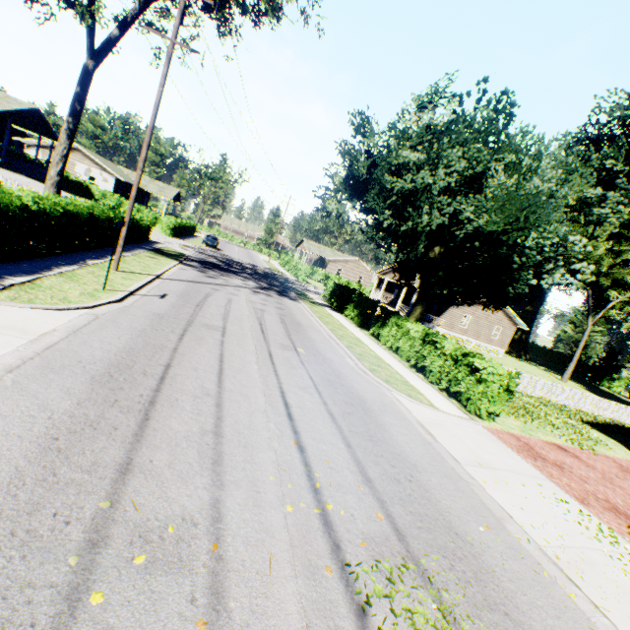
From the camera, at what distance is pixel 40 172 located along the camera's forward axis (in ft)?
116

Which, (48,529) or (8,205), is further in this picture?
(8,205)

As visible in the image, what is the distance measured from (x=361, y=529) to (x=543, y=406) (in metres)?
19.0

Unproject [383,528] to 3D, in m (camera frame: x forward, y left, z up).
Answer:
(4.70, -1.02, -3.18)

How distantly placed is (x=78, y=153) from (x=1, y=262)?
43.7m

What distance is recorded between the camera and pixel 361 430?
7.41 m

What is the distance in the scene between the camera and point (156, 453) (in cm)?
451

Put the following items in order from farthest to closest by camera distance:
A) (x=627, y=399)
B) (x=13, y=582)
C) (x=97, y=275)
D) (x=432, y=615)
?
(x=627, y=399) → (x=97, y=275) → (x=432, y=615) → (x=13, y=582)

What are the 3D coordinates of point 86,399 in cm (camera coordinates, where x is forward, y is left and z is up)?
(506, 368, -135)

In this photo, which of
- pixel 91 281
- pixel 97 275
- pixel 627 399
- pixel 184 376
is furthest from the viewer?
pixel 627 399

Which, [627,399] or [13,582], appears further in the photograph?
[627,399]

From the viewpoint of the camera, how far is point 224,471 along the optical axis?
4.66 metres

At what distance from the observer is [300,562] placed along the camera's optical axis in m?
3.71

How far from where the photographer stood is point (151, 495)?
12.6ft

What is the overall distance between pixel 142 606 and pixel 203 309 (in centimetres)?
1058

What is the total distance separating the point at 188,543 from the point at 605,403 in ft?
96.7

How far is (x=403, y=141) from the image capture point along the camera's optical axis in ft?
50.9

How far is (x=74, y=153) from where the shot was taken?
4147cm

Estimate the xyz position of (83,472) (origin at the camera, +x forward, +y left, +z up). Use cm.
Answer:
(381, 280, -191)

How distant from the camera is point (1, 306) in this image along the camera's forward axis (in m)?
6.89

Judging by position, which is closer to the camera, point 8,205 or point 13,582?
point 13,582

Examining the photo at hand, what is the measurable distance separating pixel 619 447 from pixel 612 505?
9.84 metres

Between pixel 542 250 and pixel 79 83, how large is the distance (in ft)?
74.3
